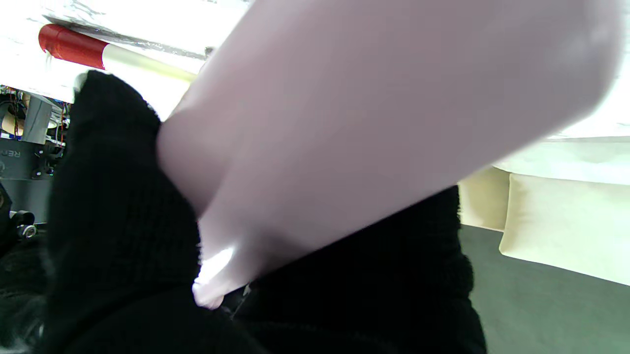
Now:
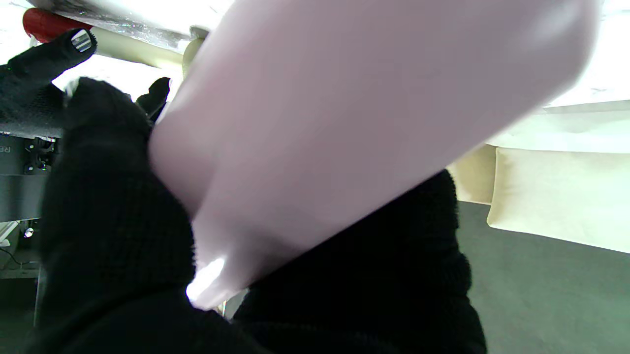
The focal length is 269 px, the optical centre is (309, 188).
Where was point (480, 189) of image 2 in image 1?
[492, 215]
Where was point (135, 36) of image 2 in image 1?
[149, 55]
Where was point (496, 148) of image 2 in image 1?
[509, 174]
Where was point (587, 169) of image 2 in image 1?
[606, 201]
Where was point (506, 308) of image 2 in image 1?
[519, 341]
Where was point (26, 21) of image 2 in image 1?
[42, 36]
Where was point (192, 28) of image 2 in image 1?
[207, 49]
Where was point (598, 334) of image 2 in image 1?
out of view
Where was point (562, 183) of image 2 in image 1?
[579, 214]
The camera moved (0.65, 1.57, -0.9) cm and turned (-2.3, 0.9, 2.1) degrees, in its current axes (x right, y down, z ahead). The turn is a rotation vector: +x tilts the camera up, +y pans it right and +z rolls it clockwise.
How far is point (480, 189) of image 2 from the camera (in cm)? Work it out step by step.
In image 1: (492, 215)
Lens distortion: small
With the camera's turn undone = (492, 215) rotated by (2.3, -0.9, -2.1) degrees = (486, 197)
Shift in y = 197 - 189 = 8 px, too small to triangulate
Depth by eye ≈ 51.3 cm
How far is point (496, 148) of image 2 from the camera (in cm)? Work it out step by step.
In image 1: (509, 174)
Lens distortion: small
With the camera's turn undone = (509, 174) rotated by (2.3, -0.9, -2.1) degrees = (502, 156)
Shift in y = 156 - 148 = 8 px, too small to triangulate
Depth by eye ≈ 49.7 cm
